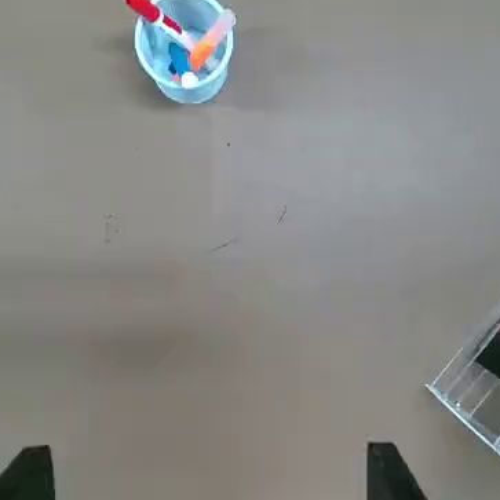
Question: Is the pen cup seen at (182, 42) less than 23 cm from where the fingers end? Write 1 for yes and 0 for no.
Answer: 0

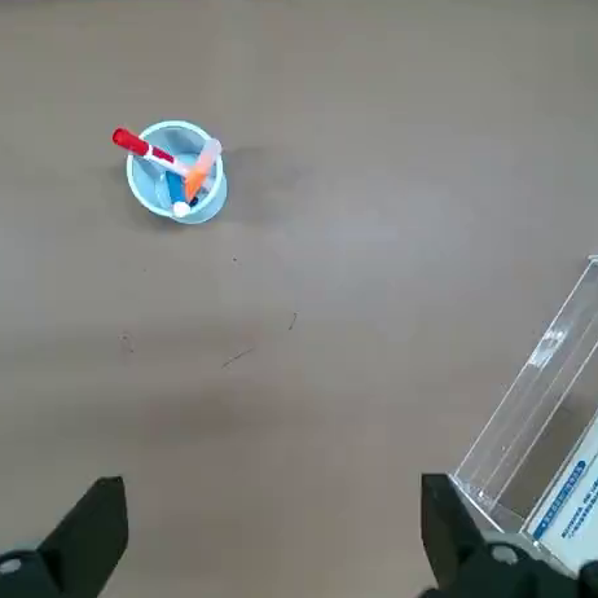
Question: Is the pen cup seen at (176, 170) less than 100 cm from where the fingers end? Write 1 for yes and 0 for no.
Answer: 1

